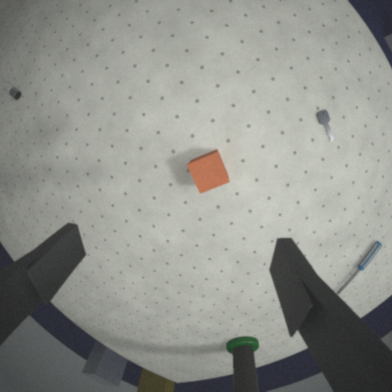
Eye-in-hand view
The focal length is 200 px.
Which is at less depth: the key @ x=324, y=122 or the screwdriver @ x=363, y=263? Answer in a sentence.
Between the key @ x=324, y=122 and the screwdriver @ x=363, y=263, the one closer to the camera is the key.
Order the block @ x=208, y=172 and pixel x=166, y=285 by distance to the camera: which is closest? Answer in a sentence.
Out of the block @ x=208, y=172 and pixel x=166, y=285, closest to the camera is the block @ x=208, y=172.
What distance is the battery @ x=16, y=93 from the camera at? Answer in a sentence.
The distance from the camera to the battery @ x=16, y=93 is 247 millimetres.
